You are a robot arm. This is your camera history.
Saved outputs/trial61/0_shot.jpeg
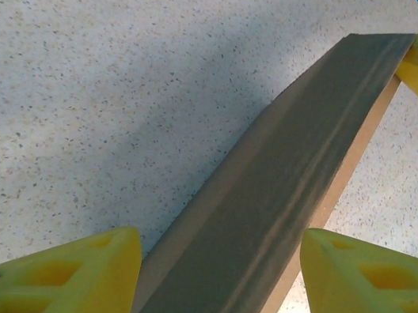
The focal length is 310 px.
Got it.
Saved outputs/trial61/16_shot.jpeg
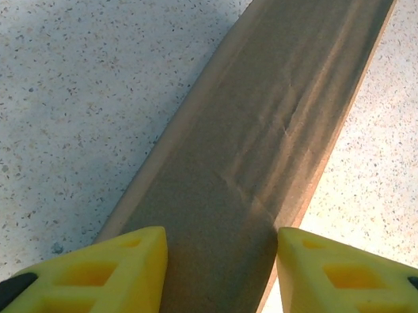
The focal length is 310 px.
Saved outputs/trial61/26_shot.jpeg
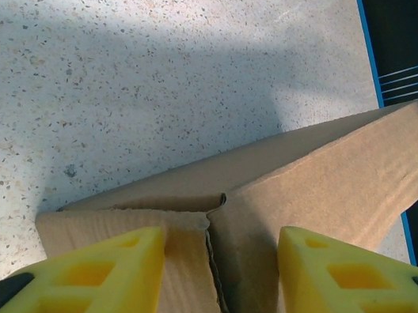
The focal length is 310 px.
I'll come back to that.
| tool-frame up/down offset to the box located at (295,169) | 3 mm up. |
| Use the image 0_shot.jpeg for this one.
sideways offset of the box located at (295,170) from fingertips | 39 mm right. |
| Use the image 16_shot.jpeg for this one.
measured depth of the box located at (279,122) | 115 mm. |
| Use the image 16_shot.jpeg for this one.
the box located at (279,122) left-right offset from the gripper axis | 22 mm right. |
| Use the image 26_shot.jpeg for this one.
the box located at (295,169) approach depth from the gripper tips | 35 mm. |
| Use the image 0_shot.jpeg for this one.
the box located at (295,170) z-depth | 161 mm. |
